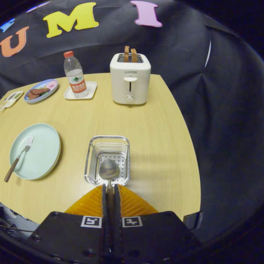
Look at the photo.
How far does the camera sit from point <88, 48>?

19.5 inches.

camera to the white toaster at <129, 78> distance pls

11.9 inches.

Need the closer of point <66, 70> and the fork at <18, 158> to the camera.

The fork at <18, 158>.

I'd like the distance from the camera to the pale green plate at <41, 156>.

10.5 inches.

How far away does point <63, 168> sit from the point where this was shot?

10.3 inches.

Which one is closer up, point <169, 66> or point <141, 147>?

Point <141, 147>.

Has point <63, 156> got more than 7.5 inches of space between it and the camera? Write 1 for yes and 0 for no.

1

